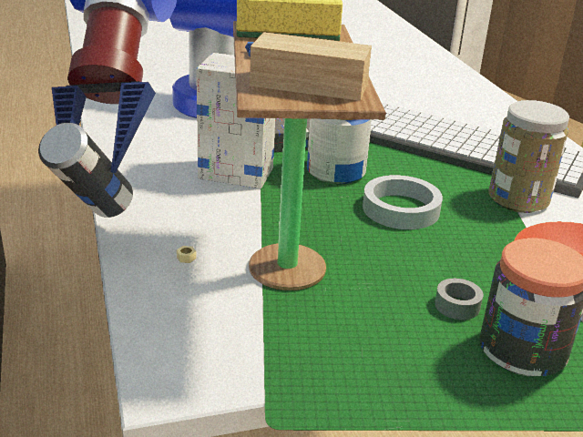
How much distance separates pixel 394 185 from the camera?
3.307 feet

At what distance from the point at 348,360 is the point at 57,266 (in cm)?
170.7

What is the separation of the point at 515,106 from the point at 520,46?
2814 mm

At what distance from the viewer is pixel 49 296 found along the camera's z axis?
2.137 metres

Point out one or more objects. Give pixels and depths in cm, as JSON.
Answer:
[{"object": "block", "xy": [310, 66], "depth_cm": 64.5}, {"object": "jar", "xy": [534, 307], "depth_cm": 67.6}]

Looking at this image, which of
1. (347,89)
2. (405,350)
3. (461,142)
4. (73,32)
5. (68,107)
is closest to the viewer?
(347,89)

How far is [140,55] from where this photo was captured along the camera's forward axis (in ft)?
4.744

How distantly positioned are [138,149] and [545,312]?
63.7 centimetres

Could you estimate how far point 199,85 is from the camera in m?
0.959

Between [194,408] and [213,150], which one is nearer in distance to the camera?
[194,408]

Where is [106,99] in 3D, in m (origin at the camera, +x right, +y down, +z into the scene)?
(-0.220, -0.141, 0.910)

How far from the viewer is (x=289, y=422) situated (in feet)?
2.147

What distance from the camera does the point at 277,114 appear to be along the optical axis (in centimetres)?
62.6

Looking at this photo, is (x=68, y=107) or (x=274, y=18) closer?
(x=274, y=18)

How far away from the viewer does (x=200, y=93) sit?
0.964 metres

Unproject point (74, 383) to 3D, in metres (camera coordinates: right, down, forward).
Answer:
(-0.522, 0.397, 1.845)

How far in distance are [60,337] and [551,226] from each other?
143.5 centimetres

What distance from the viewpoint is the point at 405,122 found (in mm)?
1188
